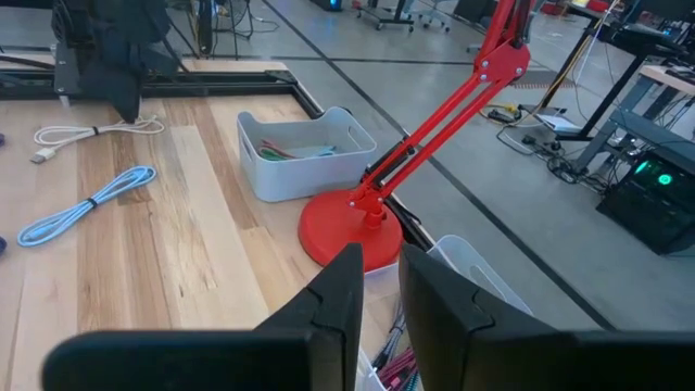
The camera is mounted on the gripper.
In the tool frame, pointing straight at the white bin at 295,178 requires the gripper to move down.
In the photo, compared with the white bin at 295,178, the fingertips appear lower.
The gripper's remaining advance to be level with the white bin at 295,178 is 39cm.
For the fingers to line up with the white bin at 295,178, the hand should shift 9cm to the left.
